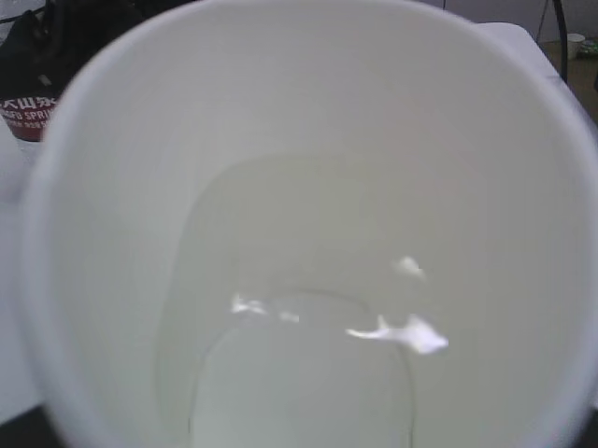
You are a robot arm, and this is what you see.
Tell me the distance from the viewpoint to the spot at x=3, y=156. Use cm.
Roughly 40.9 cm from the viewpoint.
What distance is the spot at x=3, y=248 from the camera at? Use cm.
The depth is 32.8 cm.
How far away does the spot at x=5, y=188 sit from the point where this was shot? Use cm.
Close to 37.7 cm.
